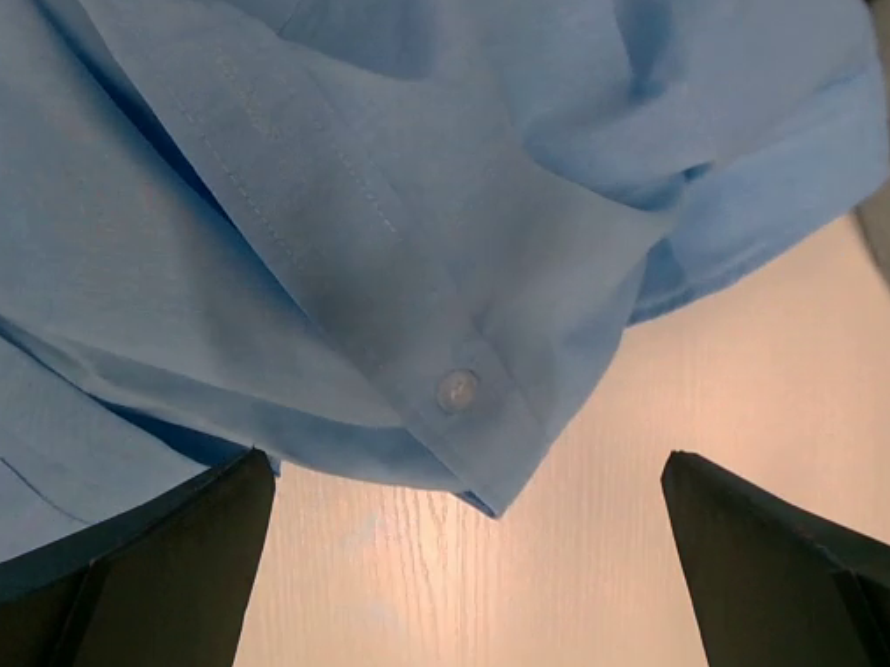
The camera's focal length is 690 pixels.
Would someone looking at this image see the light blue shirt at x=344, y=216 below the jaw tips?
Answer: No.
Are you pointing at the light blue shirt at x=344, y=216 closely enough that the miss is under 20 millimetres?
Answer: No.
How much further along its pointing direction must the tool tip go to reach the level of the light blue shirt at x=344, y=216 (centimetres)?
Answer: Approx. 5.4 centimetres.
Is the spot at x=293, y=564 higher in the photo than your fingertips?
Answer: No.
